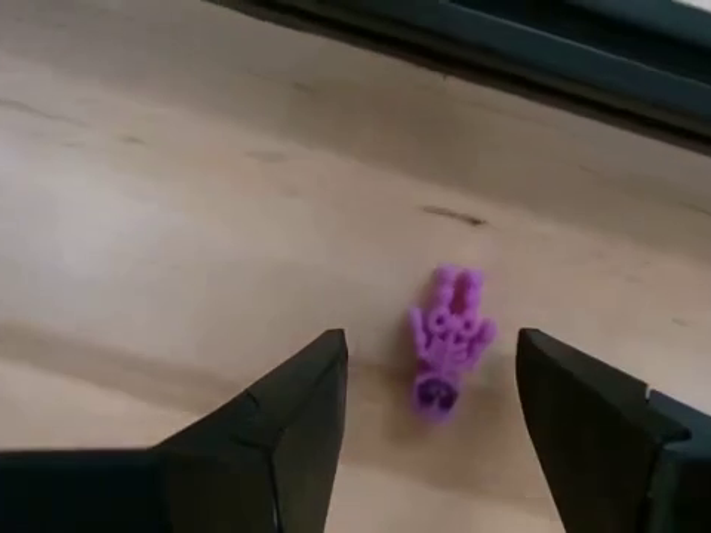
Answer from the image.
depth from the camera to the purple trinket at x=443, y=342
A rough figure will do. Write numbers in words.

eleven centimetres

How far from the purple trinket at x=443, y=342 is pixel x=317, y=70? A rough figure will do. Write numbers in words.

seven centimetres

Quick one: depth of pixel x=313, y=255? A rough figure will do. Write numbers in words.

eleven centimetres

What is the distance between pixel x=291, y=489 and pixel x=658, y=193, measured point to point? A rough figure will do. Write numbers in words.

ten centimetres

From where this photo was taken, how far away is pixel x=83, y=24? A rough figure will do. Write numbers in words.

eleven centimetres

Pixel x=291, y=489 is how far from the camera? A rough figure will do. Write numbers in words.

seven centimetres

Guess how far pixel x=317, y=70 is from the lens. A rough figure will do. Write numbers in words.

eleven centimetres

